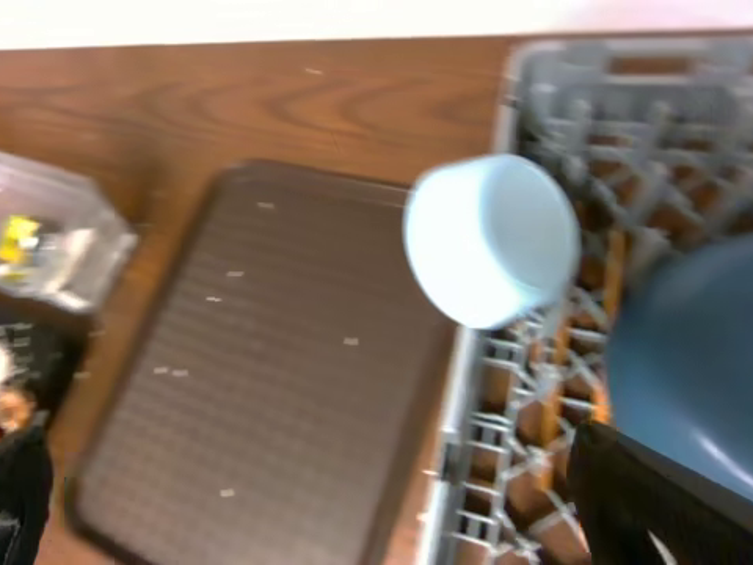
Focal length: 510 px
Q: Moving forward 30 cm along where it's aimed, does the hand stay short of the dark-blue plate at x=722, y=361? (Y/N)
A: N
Q: is the dark-blue plate at x=722, y=361 more right than the gripper fingers
(Y/N)
A: Y
